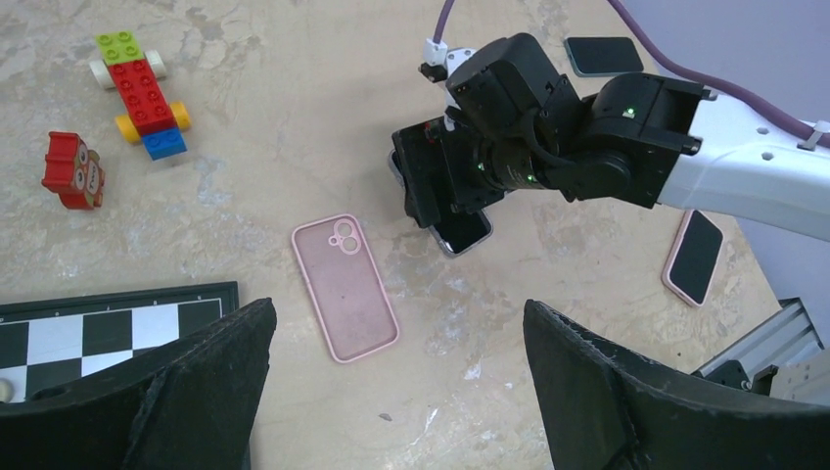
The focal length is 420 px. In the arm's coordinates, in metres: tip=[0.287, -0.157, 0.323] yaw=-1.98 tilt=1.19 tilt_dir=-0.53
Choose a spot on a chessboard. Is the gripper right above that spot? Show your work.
Chessboard: pixel (68, 337)
Going straight down, the gripper lands at: (316, 355)
Gap right in the picture ≈ -0.206 m
Gap up in the picture ≈ 0.008 m
Picture right, in the arm's axes = (cos(yaw), sin(yaw)) = (cos(-1.98), sin(-1.98)) = (-0.398, -0.917)
Picture up, in the arm's axes = (-sin(yaw), cos(yaw)) = (0.917, -0.398)
Move = gap right · picture right + gap up · picture up = -0.206 · (-0.398, -0.917) + 0.008 · (0.917, -0.398) = (0.089, 0.186) m
Goal = tip + move = (0.287, -0.157) + (0.089, 0.186) = (0.376, 0.029) m
Length of the move = √(0.089² + 0.186²) = 0.206 m
Lined up (within 0.02 m)? 0.206 ≥ 0.02, so no
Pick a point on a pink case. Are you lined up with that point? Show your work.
Pink case: pixel (344, 284)
Going straight down, the gripper lands at: (316, 355)
Gap right in the picture ≈ 0.022 m
Gap up in the picture ≈ 0.074 m
Picture right, in the arm's axes = (cos(yaw), sin(yaw)) = (cos(-1.98), sin(-1.98)) = (-0.398, -0.917)
Picture up, in the arm's axes = (-sin(yaw), cos(yaw)) = (0.917, -0.398)
Move = gap right · picture right + gap up · picture up = 0.022 · (-0.398, -0.917) + 0.074 · (0.917, -0.398) = (0.059, -0.050) m
Goal = tip + move = (0.287, -0.157) + (0.059, -0.050) = (0.346, -0.207) m
Length of the move = √(0.059² + (-0.050)²) = 0.077 m
Lined up (within 0.02 m)? 0.077 ≥ 0.02, so no
